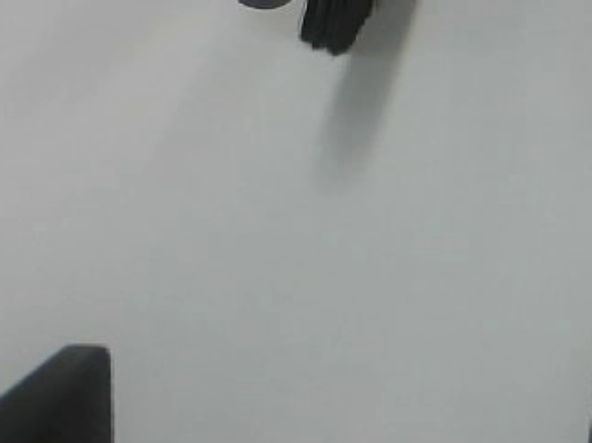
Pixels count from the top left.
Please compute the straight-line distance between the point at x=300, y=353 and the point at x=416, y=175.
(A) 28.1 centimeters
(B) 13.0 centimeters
(B) 13.0 centimeters
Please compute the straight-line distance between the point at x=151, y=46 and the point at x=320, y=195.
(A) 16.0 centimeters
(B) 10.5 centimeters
(A) 16.0 centimeters
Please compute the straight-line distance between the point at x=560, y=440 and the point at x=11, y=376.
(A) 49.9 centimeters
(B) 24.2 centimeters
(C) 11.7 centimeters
(B) 24.2 centimeters
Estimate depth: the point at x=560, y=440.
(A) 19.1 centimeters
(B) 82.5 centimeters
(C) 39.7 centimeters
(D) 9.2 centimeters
(C) 39.7 centimeters
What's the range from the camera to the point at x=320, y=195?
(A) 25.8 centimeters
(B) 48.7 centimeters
(B) 48.7 centimeters
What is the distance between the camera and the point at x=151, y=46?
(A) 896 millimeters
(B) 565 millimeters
(B) 565 millimeters
